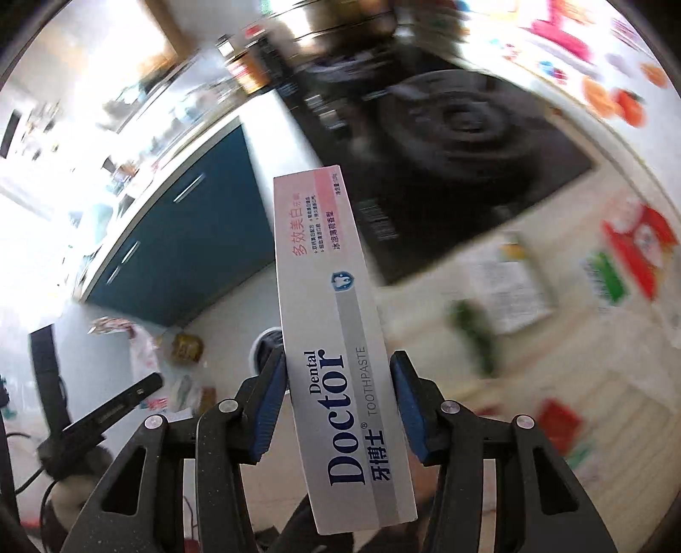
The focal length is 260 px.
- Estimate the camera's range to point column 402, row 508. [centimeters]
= 7.2
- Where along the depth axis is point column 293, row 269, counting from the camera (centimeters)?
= 11.6
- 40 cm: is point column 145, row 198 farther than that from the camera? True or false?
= True.
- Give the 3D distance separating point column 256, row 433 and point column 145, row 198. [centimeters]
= 96.0
